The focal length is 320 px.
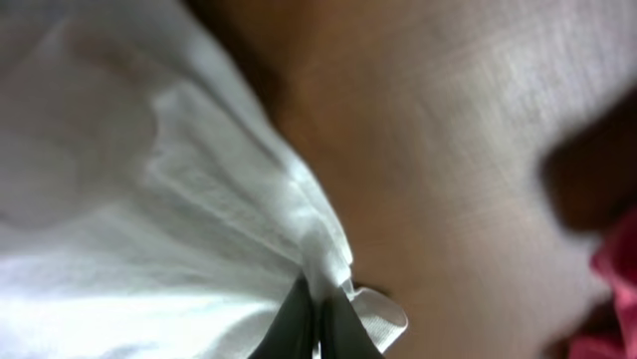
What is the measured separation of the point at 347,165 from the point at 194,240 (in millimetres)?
44

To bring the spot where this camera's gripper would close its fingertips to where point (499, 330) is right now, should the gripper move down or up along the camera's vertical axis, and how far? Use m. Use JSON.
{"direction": "down", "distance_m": 0.021}

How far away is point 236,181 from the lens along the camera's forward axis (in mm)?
69

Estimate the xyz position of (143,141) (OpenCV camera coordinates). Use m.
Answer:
(-0.033, -0.007, 0.062)

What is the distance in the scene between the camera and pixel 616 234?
6.5 cm

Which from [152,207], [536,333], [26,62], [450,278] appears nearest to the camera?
[26,62]

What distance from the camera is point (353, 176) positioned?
69 mm

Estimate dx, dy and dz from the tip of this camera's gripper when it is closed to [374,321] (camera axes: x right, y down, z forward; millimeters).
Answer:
(20, 13, 13)

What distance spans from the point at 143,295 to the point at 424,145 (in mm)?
92

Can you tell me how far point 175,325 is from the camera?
112mm

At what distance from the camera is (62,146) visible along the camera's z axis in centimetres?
6.3

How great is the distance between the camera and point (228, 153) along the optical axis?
64 millimetres

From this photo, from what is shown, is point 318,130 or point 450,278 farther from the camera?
point 450,278

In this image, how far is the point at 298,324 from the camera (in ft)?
0.218

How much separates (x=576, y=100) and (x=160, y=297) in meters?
0.114

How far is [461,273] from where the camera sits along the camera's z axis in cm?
9.3

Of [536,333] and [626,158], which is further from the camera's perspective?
[536,333]

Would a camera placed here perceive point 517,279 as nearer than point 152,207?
No

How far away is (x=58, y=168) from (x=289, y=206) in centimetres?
4.9

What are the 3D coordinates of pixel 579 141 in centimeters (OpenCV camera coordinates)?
(5.1, -0.7, 6.2)

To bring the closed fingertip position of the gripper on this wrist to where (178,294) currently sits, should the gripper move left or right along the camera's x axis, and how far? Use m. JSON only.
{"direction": "left", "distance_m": 0.041}

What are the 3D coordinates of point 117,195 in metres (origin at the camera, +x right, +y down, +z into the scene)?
(-0.044, 0.004, 0.071)

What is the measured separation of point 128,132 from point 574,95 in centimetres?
8.1

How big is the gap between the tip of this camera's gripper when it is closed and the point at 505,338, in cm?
8.3

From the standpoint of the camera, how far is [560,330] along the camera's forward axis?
0.118 m

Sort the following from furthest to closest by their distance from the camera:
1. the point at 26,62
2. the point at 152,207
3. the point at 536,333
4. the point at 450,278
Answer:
the point at 536,333 > the point at 450,278 > the point at 152,207 > the point at 26,62

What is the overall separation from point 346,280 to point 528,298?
60 mm
